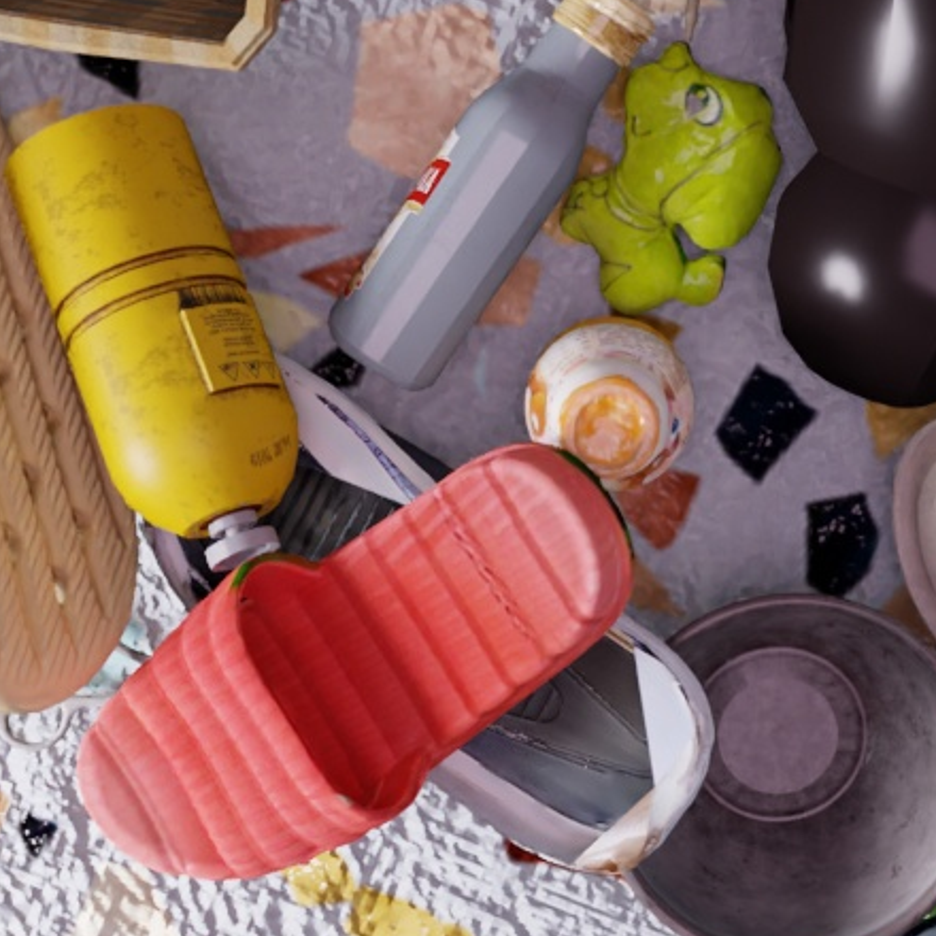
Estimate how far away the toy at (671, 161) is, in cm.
74.3
